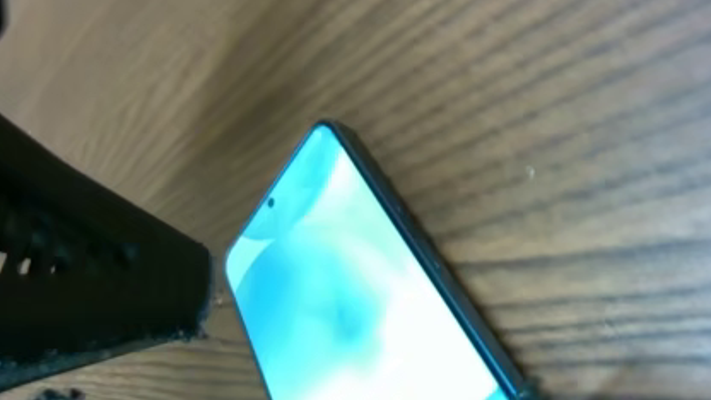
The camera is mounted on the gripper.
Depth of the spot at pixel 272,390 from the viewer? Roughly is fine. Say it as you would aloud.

seventeen centimetres

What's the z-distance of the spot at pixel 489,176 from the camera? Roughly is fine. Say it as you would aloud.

fifteen centimetres

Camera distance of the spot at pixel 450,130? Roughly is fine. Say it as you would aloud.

sixteen centimetres

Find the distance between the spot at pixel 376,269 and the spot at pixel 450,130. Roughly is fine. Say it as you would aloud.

four centimetres

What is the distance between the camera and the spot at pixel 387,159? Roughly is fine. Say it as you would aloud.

seventeen centimetres

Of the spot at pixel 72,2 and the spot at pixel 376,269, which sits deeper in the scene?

the spot at pixel 72,2

